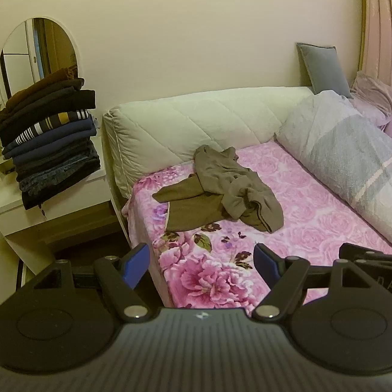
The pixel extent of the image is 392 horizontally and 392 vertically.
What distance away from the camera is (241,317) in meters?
0.059

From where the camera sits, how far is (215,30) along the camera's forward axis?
2.829 ft

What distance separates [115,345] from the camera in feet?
0.155

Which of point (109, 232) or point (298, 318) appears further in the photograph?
point (109, 232)

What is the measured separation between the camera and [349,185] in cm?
74.2

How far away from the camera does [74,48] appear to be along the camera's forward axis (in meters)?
0.679

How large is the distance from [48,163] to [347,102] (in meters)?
1.430

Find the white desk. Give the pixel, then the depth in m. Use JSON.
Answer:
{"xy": [55, 202], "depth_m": 0.742}

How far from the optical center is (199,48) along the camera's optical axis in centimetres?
89.2

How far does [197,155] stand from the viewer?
97.1 centimetres

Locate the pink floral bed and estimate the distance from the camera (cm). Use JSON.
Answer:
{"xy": [312, 229], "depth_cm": 67.8}

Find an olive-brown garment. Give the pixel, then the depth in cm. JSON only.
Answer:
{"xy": [221, 193], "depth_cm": 79.9}

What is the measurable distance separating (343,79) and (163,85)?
117.9 cm

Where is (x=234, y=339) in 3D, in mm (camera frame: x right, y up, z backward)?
(10, -37, -51)

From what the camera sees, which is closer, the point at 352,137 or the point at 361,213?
the point at 361,213

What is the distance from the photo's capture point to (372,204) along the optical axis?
2.108 feet

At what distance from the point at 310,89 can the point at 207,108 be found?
0.727 metres

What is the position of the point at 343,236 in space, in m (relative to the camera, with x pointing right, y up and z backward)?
(0.489, -0.132, -0.640)

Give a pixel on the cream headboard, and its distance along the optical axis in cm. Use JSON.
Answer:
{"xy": [194, 126], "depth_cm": 94.5}

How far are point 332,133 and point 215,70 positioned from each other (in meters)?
0.628

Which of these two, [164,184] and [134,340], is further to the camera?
[164,184]
